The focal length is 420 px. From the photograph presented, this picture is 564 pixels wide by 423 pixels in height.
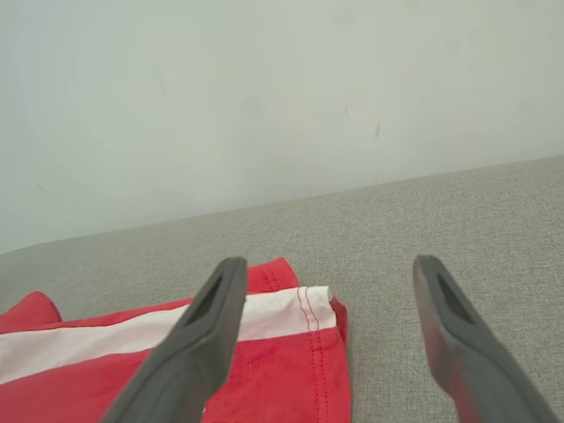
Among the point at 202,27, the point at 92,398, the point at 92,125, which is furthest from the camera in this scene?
the point at 92,125

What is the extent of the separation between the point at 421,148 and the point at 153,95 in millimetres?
369

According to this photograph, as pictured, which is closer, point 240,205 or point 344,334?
point 344,334

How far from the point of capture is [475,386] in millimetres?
67

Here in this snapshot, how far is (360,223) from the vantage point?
349mm

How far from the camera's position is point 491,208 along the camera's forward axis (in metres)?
0.303

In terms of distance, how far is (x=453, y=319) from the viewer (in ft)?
0.263

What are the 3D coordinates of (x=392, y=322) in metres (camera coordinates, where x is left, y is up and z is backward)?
(-0.065, -0.067, -0.241)

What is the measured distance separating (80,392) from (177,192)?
18.50 inches

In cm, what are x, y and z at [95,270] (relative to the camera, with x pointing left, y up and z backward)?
(18.6, -6.0, -44.1)

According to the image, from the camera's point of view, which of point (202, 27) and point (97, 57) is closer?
point (202, 27)

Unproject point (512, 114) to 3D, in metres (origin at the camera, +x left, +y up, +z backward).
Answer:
(-0.278, 0.119, -0.472)

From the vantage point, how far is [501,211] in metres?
0.296

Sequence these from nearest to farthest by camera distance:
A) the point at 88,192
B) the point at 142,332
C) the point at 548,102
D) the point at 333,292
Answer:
the point at 142,332
the point at 333,292
the point at 548,102
the point at 88,192

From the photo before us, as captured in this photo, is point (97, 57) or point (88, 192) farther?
point (88, 192)

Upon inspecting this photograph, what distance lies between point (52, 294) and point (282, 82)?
345 mm

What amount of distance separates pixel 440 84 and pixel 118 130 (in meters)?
0.455

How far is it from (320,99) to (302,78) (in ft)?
0.111

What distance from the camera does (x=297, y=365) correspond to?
21.7 centimetres

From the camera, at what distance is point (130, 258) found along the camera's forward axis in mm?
440

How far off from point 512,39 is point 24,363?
522 millimetres

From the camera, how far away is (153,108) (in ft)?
1.984

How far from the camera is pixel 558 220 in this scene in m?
0.265
